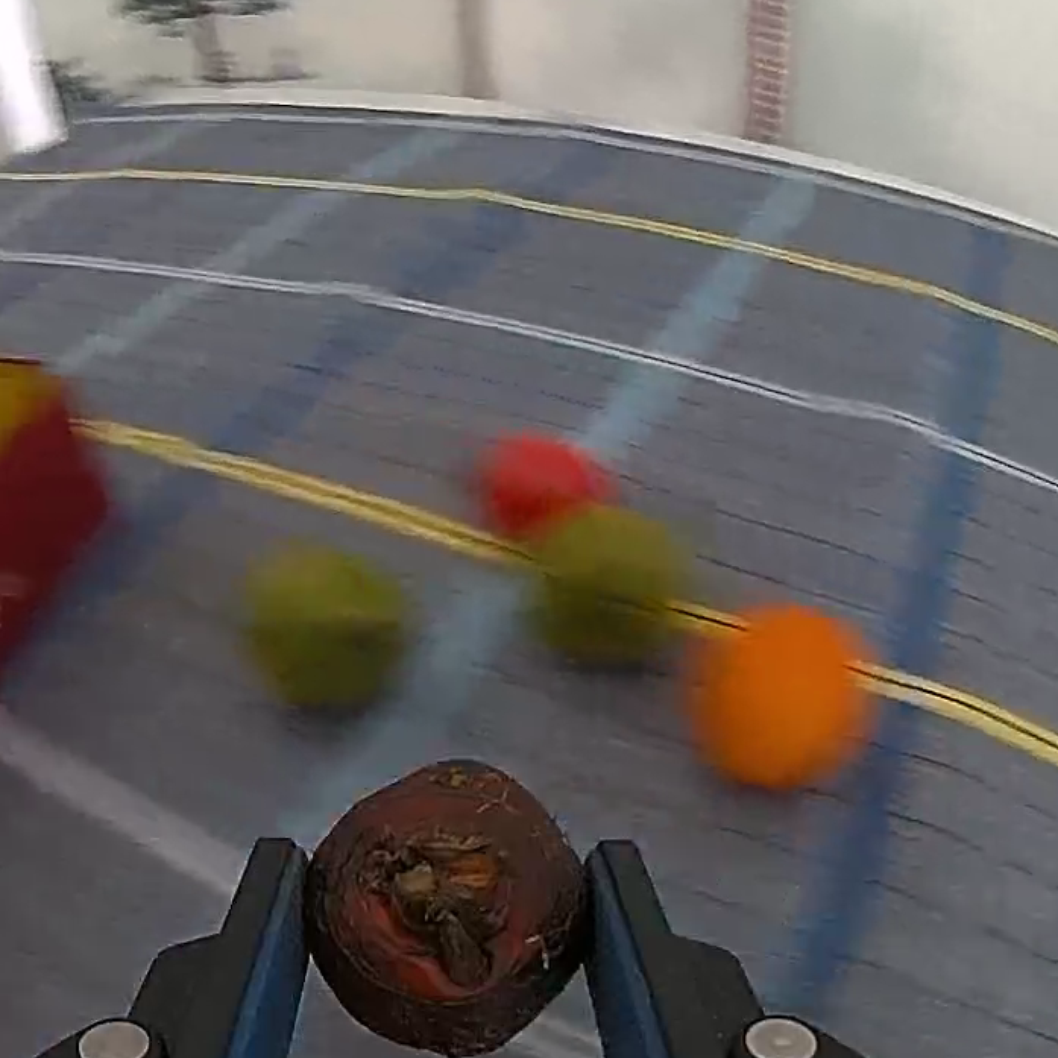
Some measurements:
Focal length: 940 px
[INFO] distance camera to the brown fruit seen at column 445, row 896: 4.1 in
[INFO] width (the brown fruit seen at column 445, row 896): 1.3 in
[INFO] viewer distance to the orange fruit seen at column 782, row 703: 6.8 in
